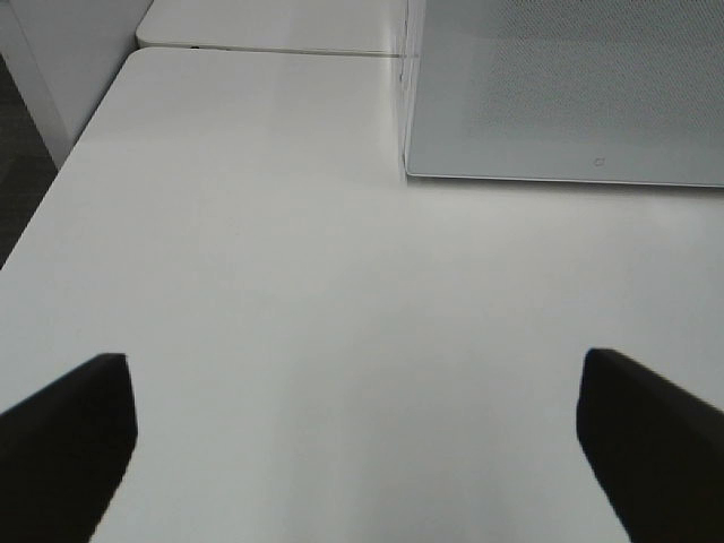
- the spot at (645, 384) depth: 4.0 inches
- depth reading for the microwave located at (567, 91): 18.0 inches
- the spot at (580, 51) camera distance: 17.0 inches
